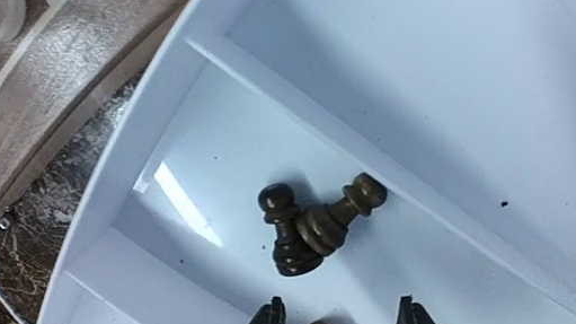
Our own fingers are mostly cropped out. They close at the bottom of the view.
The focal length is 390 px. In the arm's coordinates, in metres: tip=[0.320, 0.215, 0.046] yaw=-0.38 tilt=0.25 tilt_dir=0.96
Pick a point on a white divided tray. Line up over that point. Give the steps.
White divided tray: at (414, 23)
Going straight down, the gripper lands at: (336, 258)
Offset right in the image ≈ 0.023 m
Offset up in the image ≈ 0.076 m
Image right, in the arm's axes = (cos(yaw), sin(yaw)) = (cos(-0.38), sin(-0.38)) = (0.929, -0.371)
Image up, in the arm's axes = (-sin(yaw), cos(yaw)) = (0.371, 0.929)
Move = offset right × image right + offset up × image up = 0.023 × (0.929, -0.371) + 0.076 × (0.371, 0.929) = (0.050, 0.062) m
New position = tip + move = (0.320, 0.215) + (0.050, 0.062) = (0.370, 0.277) m
Distance to move = √(0.050² + 0.062²) = 0.080 m
Lined up already (within 0.02 m)? 0.080 ≥ 0.02, so no
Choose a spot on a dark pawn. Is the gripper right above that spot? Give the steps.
Dark pawn: at (321, 225)
Going straight down, the gripper lands at: (336, 258)
Offset right in the image ≈ -0.005 m
Offset up in the image ≈ 0.018 m
Image right, in the arm's axes = (cos(yaw), sin(yaw)) = (cos(-0.38), sin(-0.38)) = (0.929, -0.371)
Image up, in the arm's axes = (-sin(yaw), cos(yaw)) = (0.371, 0.929)
Move = offset right × image right + offset up × image up = -0.005 × (0.929, -0.371) + 0.018 × (0.371, 0.929) = (0.002, 0.019) m
New position = tip + move = (0.320, 0.215) + (0.002, 0.019) = (0.322, 0.234) m
Distance to move = √(0.002² + 0.019²) = 0.019 m
Lined up (within 0.02 m)? 0.019 < 0.02, so yes
